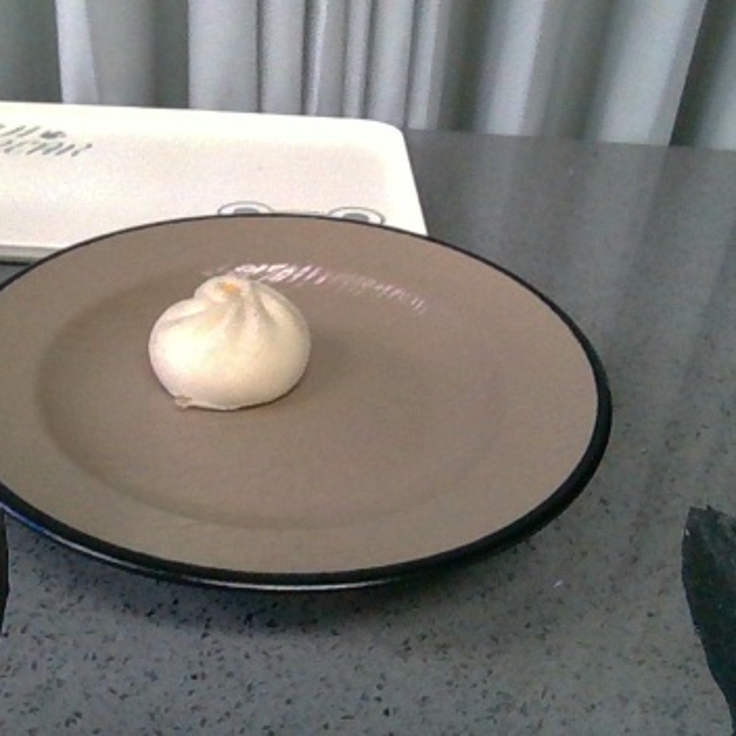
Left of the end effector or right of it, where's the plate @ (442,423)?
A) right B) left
A) right
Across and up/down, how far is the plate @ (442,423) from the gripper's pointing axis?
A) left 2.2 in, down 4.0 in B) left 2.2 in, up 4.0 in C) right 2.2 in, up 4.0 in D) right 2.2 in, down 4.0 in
D) right 2.2 in, down 4.0 in
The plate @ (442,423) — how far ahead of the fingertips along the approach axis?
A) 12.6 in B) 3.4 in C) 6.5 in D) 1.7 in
C) 6.5 in
